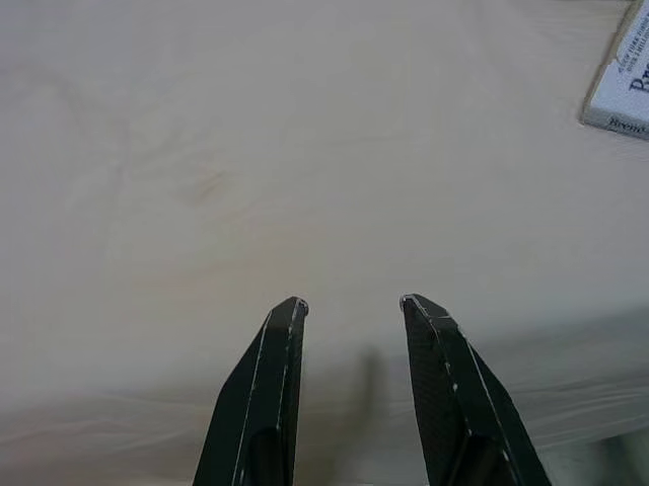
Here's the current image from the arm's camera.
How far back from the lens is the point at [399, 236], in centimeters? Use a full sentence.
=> From where the picture was taken, the point at [399, 236] is about 22.0 centimeters away.
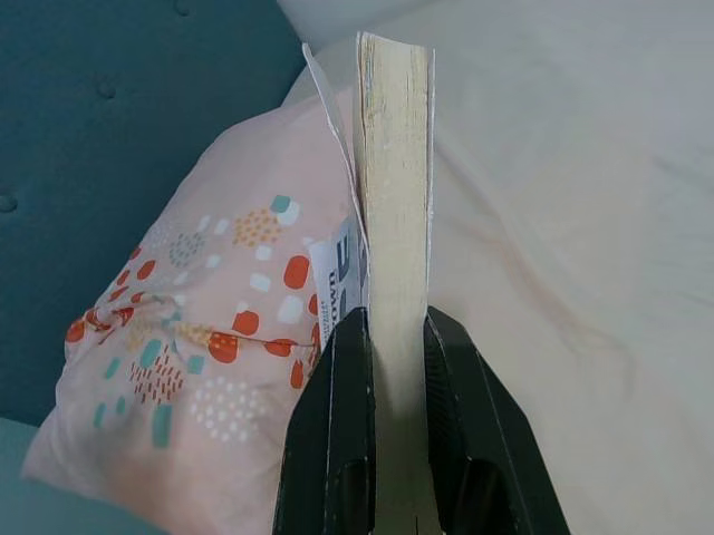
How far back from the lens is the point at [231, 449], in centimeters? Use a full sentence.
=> From where the picture was taken, the point at [231, 449] is about 40.6 centimeters away.
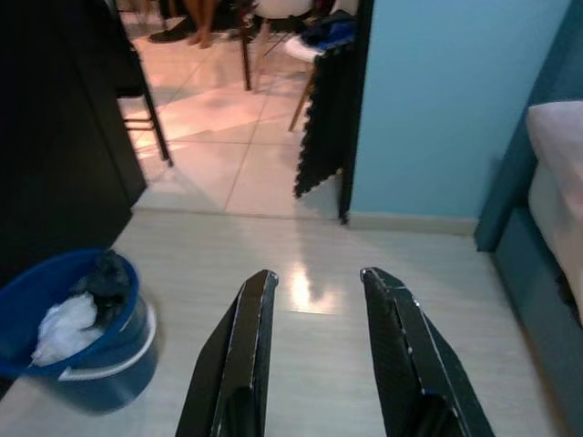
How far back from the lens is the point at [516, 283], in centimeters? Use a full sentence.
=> From where the picture was taken, the point at [516, 283] is about 98.0 centimeters away.
